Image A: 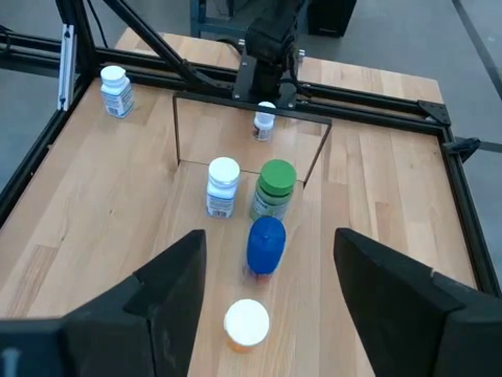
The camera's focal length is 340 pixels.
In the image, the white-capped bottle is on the left.
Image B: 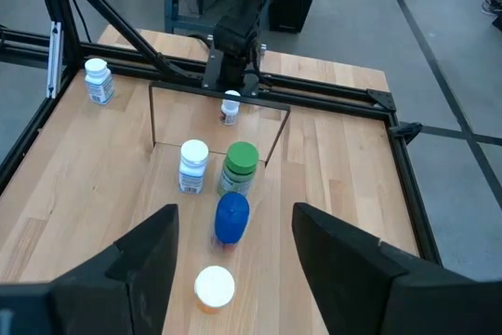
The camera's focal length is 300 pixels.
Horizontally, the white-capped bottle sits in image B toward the left.
